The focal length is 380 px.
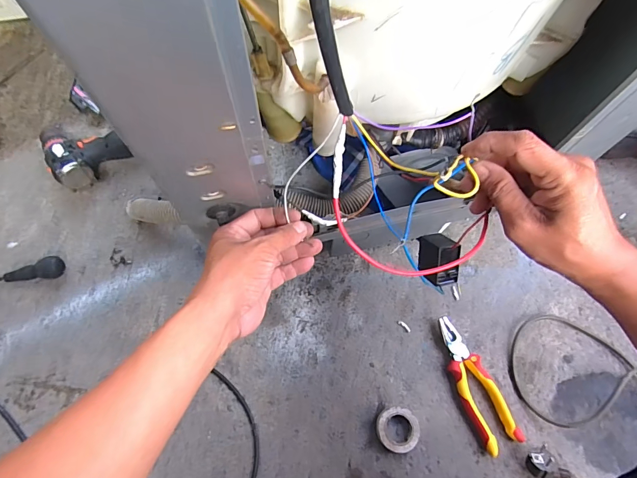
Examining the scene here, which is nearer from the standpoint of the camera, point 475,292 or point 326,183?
point 475,292

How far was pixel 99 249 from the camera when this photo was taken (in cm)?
65.9

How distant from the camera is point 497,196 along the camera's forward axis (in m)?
0.299

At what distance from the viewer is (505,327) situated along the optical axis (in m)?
0.615

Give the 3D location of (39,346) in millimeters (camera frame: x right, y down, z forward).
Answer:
(-440, 169, 597)

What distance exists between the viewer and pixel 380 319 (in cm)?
62.5

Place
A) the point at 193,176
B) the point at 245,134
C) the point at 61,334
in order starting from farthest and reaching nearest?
1. the point at 61,334
2. the point at 193,176
3. the point at 245,134

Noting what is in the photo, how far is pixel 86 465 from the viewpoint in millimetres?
215

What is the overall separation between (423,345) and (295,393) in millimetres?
216

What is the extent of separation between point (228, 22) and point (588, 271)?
0.946 ft

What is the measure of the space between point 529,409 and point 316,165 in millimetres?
541

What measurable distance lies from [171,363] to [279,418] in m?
0.354

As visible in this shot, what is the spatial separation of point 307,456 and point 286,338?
171 millimetres

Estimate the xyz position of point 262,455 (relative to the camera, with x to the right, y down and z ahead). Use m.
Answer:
(-0.081, 0.312, 0.546)

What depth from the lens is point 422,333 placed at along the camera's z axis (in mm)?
616

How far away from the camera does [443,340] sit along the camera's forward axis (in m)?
0.606

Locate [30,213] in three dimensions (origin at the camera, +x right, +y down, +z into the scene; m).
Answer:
(-0.517, -0.045, 0.678)

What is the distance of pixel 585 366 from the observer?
0.602 meters

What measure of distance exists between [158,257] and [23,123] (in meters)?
0.424

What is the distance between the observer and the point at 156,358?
0.265m

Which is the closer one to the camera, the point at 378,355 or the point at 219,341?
the point at 219,341

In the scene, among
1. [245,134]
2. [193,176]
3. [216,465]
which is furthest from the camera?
[216,465]
